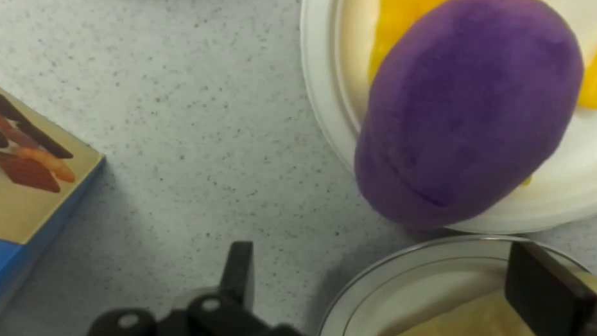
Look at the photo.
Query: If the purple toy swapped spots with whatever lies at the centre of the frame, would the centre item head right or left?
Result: right
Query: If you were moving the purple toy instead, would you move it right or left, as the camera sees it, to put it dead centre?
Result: left
